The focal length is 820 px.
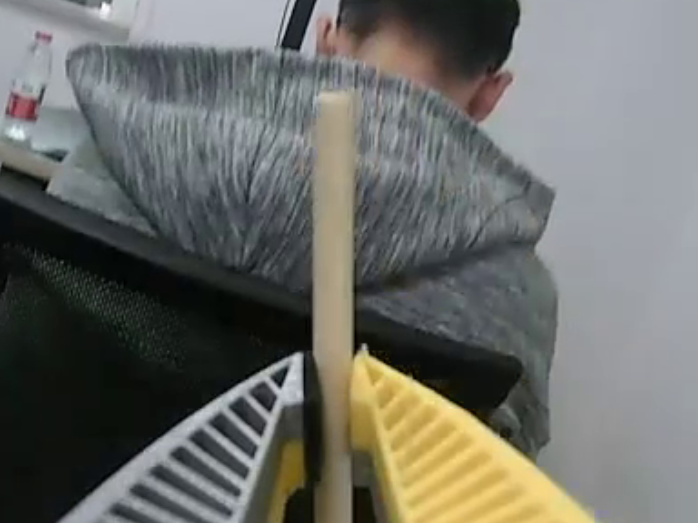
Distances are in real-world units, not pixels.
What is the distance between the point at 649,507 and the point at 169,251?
38.51 inches

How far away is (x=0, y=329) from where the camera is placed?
575 mm

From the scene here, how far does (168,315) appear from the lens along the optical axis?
0.539 m

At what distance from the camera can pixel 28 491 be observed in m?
0.607

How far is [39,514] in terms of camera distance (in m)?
0.611

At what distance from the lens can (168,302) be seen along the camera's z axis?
0.529 m

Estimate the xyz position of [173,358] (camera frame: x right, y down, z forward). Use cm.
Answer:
(-11.6, 6.4, 55.2)

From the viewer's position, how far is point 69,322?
0.554m

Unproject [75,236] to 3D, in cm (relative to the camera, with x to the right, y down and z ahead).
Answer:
(-16.9, -1.5, 51.4)

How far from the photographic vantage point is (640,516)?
1250mm

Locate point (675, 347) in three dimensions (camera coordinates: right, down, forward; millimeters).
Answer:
(510, 135, 1286)

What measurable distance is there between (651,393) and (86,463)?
97.7cm

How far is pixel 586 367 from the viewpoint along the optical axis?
1.495 metres

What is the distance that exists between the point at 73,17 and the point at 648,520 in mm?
1747

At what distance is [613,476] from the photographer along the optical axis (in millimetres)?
1343
